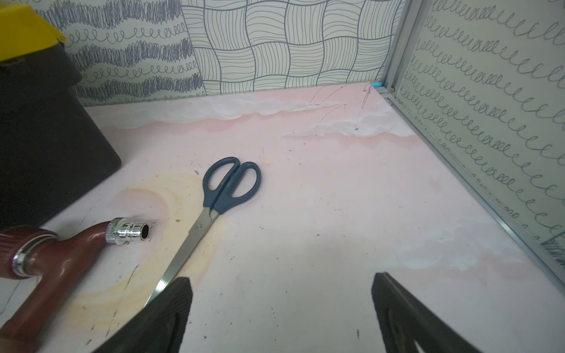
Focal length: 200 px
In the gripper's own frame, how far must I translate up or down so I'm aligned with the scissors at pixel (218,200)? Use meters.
Move the gripper 0.031 m down.
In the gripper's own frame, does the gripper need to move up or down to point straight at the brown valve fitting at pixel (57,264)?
You'd move down.
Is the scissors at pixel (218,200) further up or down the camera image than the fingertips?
The scissors at pixel (218,200) is further up in the camera image.
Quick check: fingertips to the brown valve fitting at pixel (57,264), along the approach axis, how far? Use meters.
Roughly 0.044 m ahead of the tips.
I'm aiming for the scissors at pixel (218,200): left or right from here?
That's left.
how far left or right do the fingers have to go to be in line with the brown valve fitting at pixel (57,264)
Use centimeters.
17.5 cm left, roughly.
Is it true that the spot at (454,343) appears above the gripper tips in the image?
No.
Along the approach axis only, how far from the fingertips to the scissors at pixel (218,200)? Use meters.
Estimated 0.113 m.
